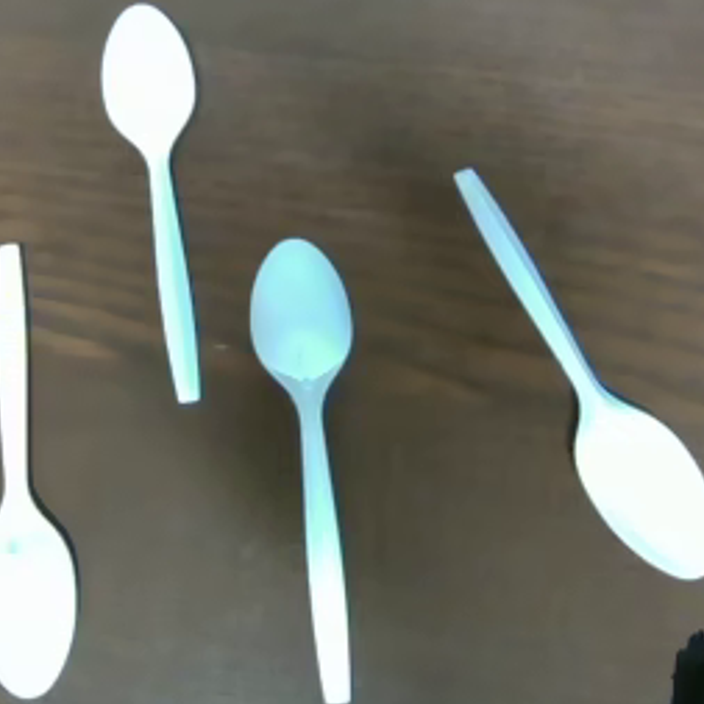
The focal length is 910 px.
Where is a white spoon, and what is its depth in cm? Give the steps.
Pixel: (20, 574)
Opposite edges: (23, 279), (23, 697)
Size in the image = 697 - 279 = 418 px
Actual size: about 15.5 cm
Depth = focal length * actual size / size in the image = 910 * 15.5 / 418 = 33.7 cm
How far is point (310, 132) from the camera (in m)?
0.366
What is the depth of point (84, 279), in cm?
35.4
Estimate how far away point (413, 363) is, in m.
0.330
